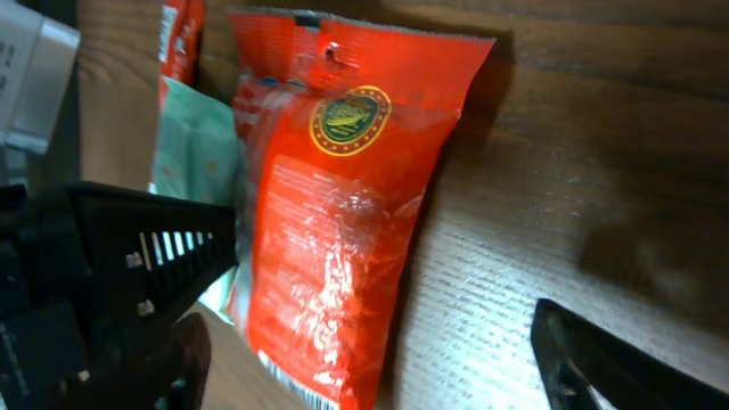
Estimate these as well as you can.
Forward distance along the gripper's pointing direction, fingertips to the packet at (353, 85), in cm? 6.5 centimeters
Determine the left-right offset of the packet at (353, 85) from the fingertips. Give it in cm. left: 0.3 centimeters
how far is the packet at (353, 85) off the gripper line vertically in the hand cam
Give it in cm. up: 5.5 centimeters
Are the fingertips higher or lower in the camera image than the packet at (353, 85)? lower
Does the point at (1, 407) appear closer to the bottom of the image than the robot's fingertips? yes
